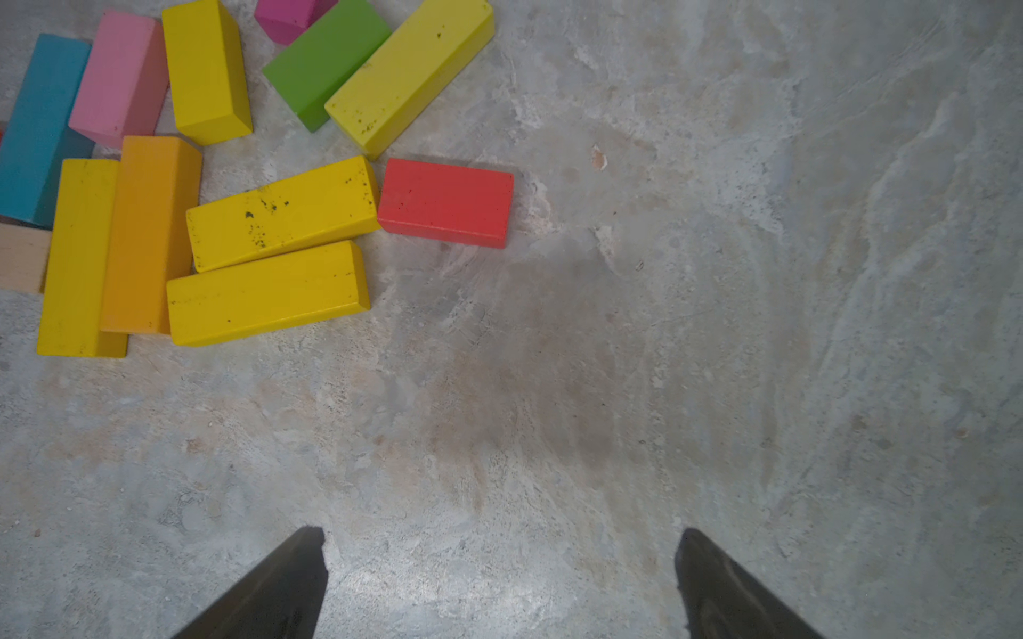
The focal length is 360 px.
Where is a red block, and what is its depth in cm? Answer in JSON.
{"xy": [446, 201], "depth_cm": 16.7}
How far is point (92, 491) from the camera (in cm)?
17.8
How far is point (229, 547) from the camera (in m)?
0.17
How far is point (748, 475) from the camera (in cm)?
16.4
